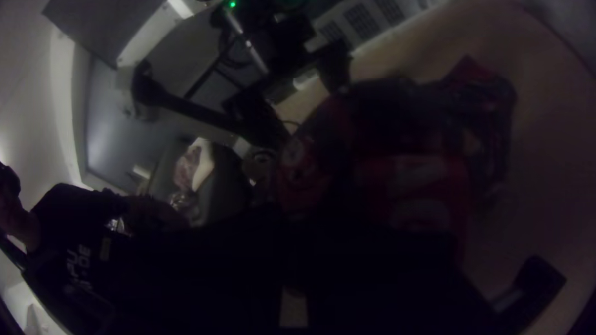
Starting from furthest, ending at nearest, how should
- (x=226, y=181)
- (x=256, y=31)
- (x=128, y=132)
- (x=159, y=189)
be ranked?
1. (x=128, y=132)
2. (x=159, y=189)
3. (x=226, y=181)
4. (x=256, y=31)

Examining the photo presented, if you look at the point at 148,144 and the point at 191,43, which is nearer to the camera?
the point at 191,43

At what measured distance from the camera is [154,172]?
2586 millimetres

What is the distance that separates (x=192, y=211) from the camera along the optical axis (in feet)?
5.858

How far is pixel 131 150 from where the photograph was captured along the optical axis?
256.2 centimetres

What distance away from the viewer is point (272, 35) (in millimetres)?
213

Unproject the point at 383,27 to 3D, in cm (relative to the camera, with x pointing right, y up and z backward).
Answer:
(35.6, 56.7, -73.0)

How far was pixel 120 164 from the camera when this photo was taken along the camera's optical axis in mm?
2683

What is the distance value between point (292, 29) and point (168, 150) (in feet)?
8.593

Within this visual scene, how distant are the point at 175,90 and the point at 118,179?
3.560m

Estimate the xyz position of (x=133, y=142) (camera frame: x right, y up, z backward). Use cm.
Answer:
(-230.4, 28.6, -248.2)

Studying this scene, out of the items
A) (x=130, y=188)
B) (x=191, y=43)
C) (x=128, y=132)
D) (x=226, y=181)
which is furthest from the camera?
(x=130, y=188)

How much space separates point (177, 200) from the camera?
1.751 m

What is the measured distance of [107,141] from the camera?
2.372 meters

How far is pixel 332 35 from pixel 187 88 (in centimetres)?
60.7

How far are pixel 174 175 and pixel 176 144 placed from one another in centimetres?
46.4

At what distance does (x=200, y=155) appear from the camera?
194.1 cm

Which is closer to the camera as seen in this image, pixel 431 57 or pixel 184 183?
pixel 431 57

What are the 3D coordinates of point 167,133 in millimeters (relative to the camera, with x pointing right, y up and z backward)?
(-1678, 401, -2477)

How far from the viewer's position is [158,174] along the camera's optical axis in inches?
87.50

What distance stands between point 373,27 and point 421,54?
1.691 ft

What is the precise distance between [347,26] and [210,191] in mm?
1588

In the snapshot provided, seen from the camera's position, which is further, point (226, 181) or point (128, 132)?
point (128, 132)
